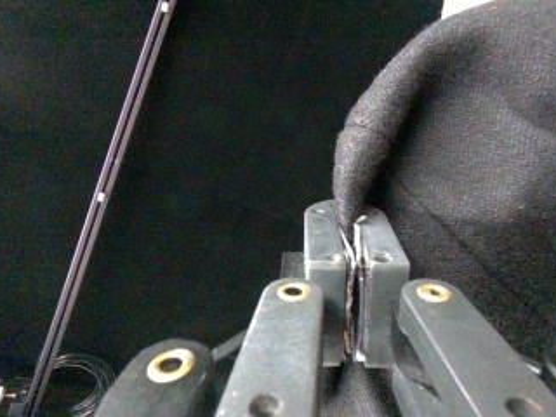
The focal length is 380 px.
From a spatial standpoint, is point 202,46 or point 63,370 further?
point 63,370

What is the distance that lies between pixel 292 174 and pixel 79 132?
59.2 cm

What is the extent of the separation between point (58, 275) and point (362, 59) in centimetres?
108.2

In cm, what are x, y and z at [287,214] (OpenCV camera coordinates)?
(3.4, 2.0, 123.2)

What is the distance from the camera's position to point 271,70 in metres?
1.082

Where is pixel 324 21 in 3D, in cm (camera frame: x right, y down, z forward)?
(13.4, -53.6, 107.3)

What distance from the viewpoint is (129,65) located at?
38.70 inches

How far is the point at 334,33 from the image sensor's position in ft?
3.573

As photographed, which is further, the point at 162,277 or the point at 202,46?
the point at 162,277

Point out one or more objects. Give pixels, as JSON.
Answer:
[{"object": "cloth", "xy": [532, 174]}]

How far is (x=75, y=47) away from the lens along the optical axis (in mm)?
949

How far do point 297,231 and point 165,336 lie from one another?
1.821 feet

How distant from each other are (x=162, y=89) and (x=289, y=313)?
1.062 metres

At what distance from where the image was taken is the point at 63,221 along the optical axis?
106.6 centimetres

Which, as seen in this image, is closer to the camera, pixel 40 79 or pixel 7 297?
pixel 40 79

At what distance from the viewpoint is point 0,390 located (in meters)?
1.121

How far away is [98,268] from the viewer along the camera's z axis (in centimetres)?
114.4

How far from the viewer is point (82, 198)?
41.68 inches
